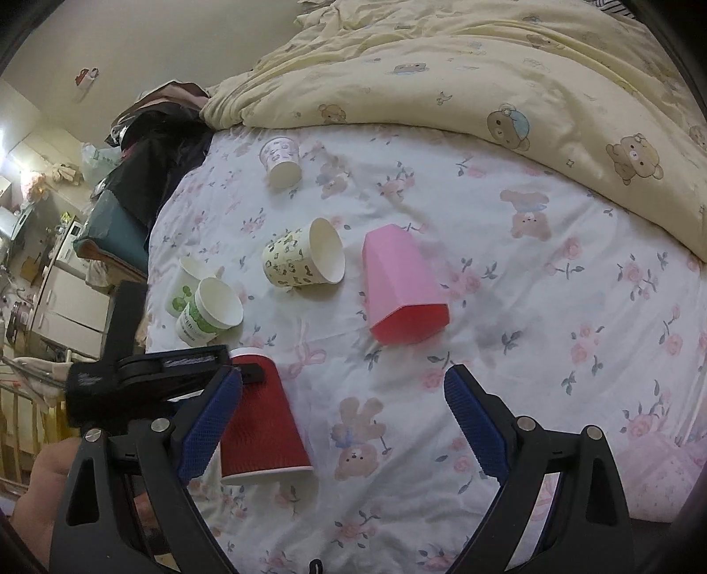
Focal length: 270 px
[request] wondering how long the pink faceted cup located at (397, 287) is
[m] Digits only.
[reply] 0.110
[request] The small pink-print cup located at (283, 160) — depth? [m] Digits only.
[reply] 0.377
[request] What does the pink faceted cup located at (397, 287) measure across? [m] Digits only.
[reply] 0.057
